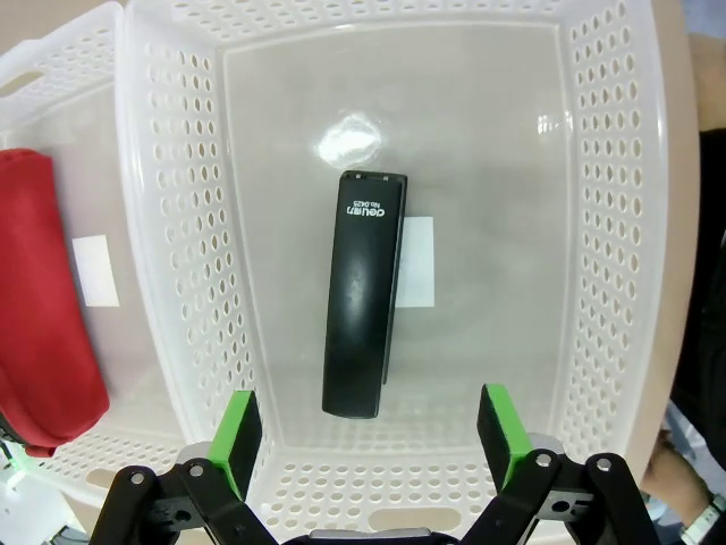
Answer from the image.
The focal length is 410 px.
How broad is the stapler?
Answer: Approximately 29 mm.
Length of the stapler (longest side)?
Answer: Approximately 115 mm.
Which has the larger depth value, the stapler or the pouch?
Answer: The pouch.
